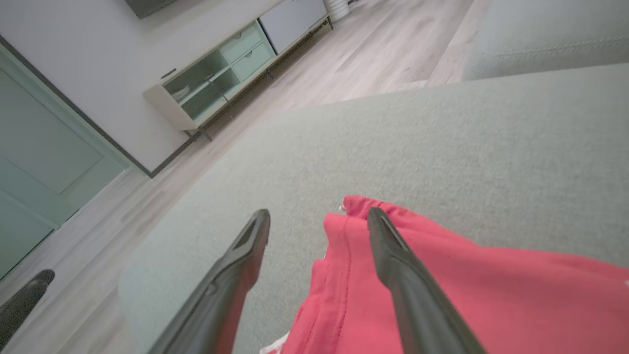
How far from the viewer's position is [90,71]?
157.7 centimetres

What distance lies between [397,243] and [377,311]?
0.247ft

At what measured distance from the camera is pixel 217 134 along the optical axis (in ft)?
6.42

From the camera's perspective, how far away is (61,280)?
4.926ft

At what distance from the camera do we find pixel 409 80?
1144mm

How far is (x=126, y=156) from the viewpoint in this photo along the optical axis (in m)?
1.82

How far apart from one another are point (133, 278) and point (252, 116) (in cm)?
166.1

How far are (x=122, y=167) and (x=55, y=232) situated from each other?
2.967 feet

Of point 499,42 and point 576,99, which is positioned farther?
point 499,42

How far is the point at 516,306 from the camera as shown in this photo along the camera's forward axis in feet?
0.34

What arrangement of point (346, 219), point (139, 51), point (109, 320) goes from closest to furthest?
point (346, 219) → point (109, 320) → point (139, 51)

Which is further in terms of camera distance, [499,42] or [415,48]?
[415,48]

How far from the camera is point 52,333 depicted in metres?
1.13

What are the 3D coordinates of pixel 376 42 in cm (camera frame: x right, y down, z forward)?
(44.5, -111.7, 173.2)

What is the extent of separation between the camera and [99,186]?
2.37m

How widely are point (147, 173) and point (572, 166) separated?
2360 mm

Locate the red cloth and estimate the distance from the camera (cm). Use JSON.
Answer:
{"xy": [495, 292], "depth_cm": 10.9}

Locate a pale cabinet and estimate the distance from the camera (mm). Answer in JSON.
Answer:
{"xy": [221, 73], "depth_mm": 1906}

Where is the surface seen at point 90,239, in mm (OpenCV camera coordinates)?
(-1642, 316, 1715)
